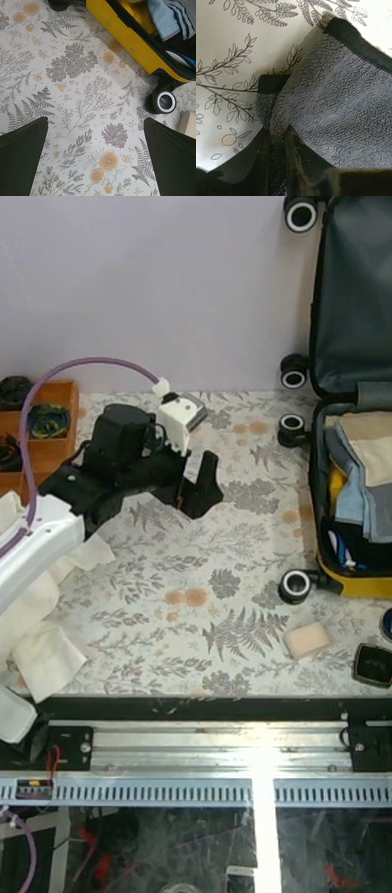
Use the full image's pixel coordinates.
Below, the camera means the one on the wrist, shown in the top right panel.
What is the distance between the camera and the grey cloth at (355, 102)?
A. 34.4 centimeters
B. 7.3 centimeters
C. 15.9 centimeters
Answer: C
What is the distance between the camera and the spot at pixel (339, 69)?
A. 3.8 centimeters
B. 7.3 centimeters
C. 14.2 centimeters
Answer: C
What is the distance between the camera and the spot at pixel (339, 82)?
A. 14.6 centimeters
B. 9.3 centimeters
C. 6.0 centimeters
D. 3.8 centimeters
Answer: A
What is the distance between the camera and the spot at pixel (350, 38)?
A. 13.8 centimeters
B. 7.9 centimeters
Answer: A
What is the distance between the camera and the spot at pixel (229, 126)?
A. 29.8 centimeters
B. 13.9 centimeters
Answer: B
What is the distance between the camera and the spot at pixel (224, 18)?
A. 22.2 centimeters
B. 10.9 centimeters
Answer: B
